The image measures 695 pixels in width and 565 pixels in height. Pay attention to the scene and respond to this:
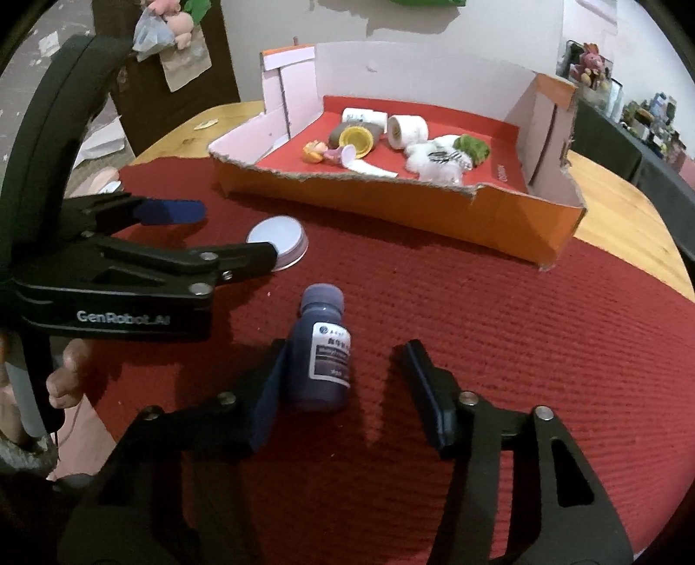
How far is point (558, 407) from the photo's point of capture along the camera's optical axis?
9.4 cm

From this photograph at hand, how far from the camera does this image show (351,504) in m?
0.083

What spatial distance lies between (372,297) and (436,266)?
45mm

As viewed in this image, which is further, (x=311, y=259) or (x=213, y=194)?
(x=213, y=194)

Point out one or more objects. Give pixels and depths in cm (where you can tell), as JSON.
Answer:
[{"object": "torn cardboard box", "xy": [434, 204], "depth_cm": 13.7}, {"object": "dark purple bottle", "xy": [324, 360], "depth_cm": 10.1}, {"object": "round white lidded jar", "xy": [277, 237]}]

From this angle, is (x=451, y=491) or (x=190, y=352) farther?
(x=190, y=352)

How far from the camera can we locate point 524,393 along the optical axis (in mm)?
104

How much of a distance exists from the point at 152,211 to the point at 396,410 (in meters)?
0.191

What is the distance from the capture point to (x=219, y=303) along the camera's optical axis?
0.495ft

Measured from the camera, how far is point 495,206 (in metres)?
0.122

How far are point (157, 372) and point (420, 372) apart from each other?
5.69 inches

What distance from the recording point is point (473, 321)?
5.20 inches

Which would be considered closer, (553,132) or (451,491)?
(451,491)

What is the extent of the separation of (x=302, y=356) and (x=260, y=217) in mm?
129

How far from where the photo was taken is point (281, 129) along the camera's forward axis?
0.878ft

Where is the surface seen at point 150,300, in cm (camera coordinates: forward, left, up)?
(7.0, 6.3, -0.7)

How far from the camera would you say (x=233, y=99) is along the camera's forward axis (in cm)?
132.7

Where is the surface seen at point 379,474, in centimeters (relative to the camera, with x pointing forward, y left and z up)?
(9.1, -1.4, -8.4)
